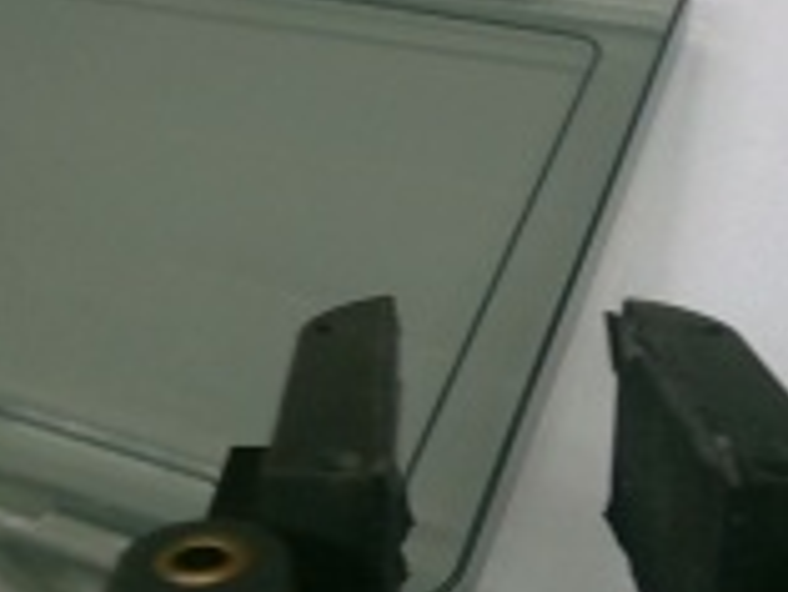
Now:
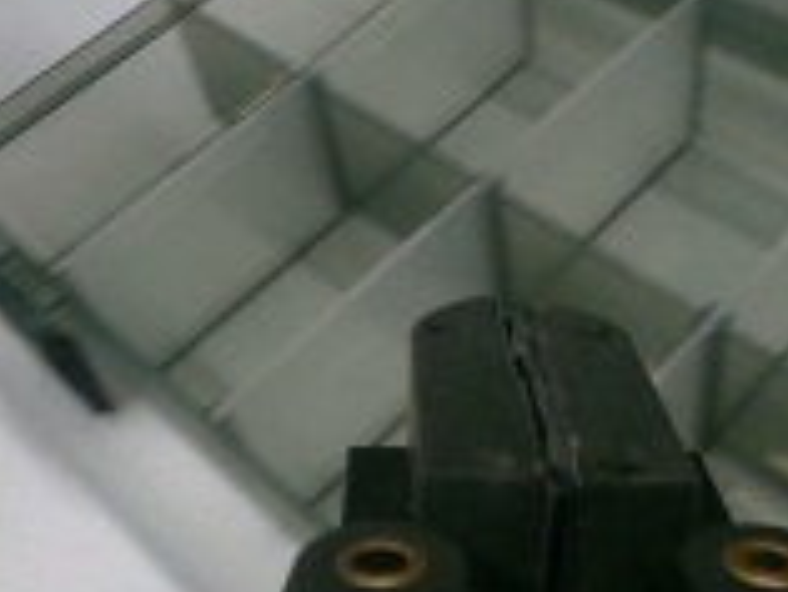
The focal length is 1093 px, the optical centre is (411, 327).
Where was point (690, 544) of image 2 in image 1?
on the gripper
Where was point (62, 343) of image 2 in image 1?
out of view
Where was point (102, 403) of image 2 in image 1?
out of view
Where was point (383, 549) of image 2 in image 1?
on the gripper
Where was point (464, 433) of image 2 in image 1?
on the gripper
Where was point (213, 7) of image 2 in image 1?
out of view
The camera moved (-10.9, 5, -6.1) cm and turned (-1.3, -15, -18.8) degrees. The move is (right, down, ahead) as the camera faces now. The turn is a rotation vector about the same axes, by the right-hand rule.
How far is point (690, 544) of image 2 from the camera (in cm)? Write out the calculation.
In image 1: it moves with the camera, so can't triangulate
Depth by eye ≈ 7.0 cm
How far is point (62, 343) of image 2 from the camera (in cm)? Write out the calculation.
In image 1: out of view, so can't triangulate
Depth by eye ≈ 20.6 cm
